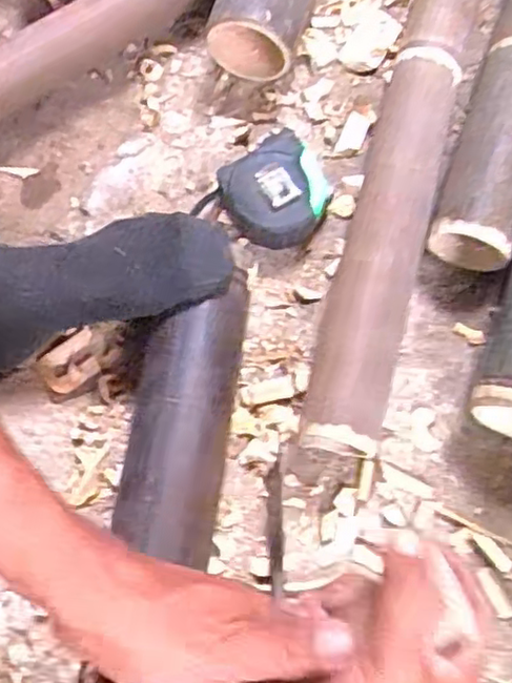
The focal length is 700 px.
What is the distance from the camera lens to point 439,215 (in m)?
0.511

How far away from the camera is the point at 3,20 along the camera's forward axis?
0.652 meters

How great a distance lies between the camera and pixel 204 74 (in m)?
0.608

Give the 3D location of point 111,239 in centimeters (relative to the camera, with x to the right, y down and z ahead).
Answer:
(-10.4, -7.4, 49.8)

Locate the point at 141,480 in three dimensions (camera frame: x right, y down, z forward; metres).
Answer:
(-0.071, 0.085, 0.435)

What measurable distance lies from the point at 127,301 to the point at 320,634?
248mm

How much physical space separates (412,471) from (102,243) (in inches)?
10.96

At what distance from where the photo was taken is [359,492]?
510mm

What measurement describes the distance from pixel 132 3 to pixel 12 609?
1.605 feet

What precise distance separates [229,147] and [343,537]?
320mm

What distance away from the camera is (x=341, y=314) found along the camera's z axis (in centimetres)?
49.6

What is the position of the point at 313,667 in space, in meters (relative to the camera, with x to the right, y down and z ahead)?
(0.025, 0.144, 0.321)

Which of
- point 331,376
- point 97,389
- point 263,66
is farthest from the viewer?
point 263,66

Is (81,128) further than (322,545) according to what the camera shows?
Yes

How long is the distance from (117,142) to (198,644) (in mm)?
427

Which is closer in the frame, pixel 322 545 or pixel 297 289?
pixel 322 545

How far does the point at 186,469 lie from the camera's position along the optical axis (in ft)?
1.451

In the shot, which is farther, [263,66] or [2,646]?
[263,66]

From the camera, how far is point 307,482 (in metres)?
0.513

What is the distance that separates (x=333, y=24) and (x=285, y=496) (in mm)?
408

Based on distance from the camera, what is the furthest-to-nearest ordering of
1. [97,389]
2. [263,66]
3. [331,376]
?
[263,66] > [97,389] > [331,376]

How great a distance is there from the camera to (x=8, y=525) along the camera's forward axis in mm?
299

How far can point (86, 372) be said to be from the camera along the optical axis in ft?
1.720
